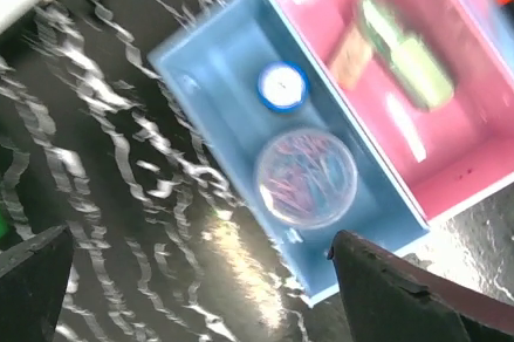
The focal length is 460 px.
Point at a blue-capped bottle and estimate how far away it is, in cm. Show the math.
Location: (281, 86)
Endpoints: (258, 87), (308, 87)
Size in the image = 308 - 258 = 50 px
Actual size: about 2.8 cm
Depth = focal length * actual size / size in the image = 460 * 2.8 / 50 = 25.8 cm
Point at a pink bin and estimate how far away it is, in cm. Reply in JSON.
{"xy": [488, 144], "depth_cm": 28.4}
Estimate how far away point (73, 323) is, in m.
0.370
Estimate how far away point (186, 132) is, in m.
0.337
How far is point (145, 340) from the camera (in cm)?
35.9
